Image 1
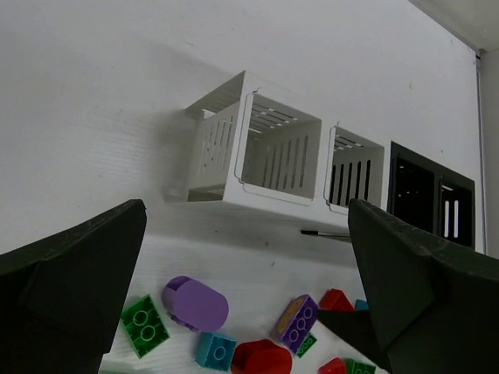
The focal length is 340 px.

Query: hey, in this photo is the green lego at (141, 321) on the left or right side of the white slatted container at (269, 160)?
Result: Left.
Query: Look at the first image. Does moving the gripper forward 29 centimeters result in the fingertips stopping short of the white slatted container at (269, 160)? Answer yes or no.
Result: No.
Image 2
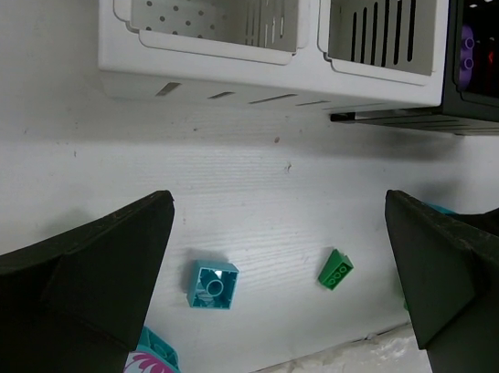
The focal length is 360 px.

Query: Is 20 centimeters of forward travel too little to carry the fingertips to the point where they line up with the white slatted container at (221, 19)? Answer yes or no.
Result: No.
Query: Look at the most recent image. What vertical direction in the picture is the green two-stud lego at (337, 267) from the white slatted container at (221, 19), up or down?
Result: Down.
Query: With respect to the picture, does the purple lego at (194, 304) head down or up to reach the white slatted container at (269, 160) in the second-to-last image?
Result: Up.
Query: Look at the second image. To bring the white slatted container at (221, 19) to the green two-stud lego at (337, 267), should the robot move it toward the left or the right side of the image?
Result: Right.
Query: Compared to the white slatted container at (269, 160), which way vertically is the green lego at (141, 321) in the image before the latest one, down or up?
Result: Down.
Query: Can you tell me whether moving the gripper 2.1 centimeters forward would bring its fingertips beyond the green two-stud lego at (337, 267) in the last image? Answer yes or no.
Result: No.
